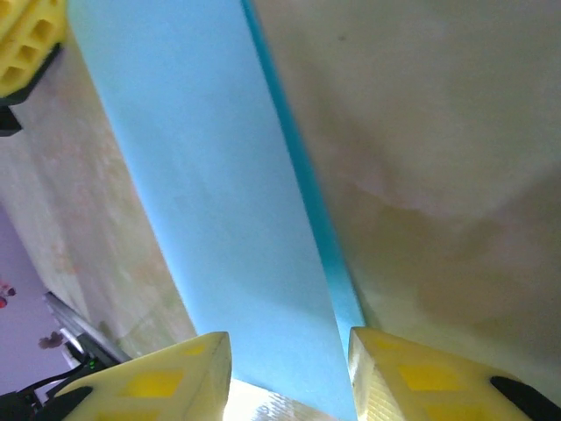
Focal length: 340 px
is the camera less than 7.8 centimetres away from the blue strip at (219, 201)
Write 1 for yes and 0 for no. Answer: 0
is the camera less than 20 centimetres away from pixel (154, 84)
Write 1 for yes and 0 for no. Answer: 1
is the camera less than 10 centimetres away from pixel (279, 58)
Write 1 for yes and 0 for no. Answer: 1
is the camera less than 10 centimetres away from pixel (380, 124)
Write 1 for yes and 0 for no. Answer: 1
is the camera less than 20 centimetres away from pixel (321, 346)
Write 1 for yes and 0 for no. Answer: 1
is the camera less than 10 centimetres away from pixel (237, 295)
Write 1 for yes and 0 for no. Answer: 0
